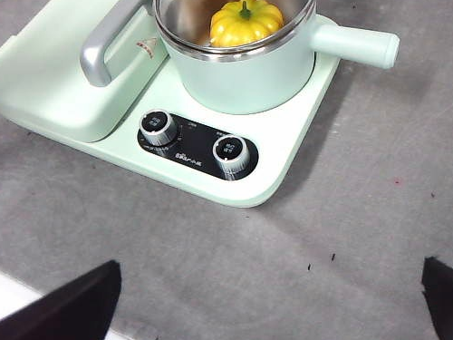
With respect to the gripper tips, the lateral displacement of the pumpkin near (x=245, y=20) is 26 mm to the left.
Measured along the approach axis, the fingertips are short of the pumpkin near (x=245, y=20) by 345 mm.
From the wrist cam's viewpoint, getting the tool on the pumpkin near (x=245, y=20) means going up.
